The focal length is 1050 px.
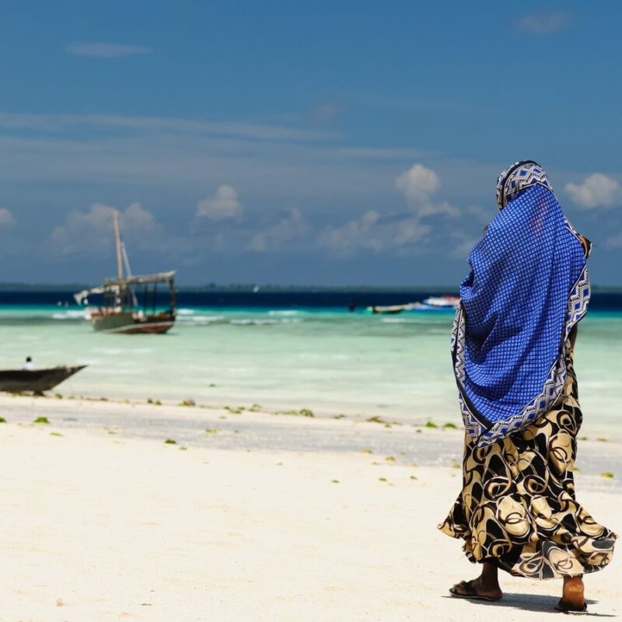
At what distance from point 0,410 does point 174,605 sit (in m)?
12.9

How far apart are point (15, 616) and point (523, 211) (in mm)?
3038

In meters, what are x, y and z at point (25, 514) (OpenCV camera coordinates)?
(-1.87, 1.33, 6.84)

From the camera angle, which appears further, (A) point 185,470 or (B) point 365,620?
(A) point 185,470

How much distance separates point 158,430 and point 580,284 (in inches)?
428

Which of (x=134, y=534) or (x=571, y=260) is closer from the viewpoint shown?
(x=571, y=260)

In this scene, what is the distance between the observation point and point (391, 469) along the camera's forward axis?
1119cm

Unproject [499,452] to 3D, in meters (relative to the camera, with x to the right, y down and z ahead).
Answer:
(0.93, 0.70, 5.18)

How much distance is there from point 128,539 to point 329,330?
65.9 meters

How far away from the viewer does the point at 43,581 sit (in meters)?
5.05

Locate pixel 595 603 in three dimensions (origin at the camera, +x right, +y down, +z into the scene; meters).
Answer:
(1.47, 1.51, 5.39)

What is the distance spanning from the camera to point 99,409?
1834 cm

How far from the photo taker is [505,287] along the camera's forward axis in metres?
5.20

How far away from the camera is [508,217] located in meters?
5.27

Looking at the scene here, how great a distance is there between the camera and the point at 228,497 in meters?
8.41

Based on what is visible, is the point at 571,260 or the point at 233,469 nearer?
the point at 571,260

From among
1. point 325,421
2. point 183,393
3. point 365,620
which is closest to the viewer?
point 365,620

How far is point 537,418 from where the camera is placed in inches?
202

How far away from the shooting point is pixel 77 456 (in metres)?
10.2

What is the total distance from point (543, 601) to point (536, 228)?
6.27 ft

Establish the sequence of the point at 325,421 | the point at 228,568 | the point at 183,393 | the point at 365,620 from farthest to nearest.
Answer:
the point at 183,393, the point at 325,421, the point at 228,568, the point at 365,620

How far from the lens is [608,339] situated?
6188 cm

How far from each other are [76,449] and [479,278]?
652cm
